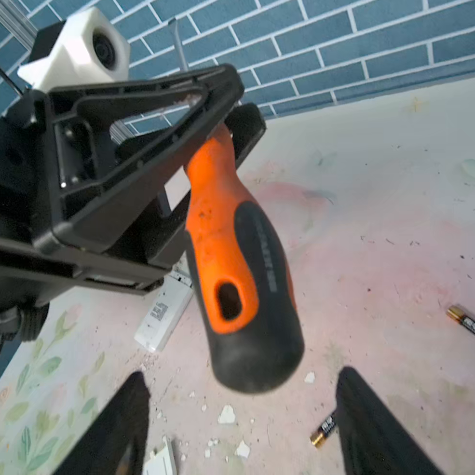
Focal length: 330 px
the orange-handled screwdriver at (237, 259) maximum length (inches)	3
the orange-handled screwdriver at (237, 259) grip opening (inches)	1
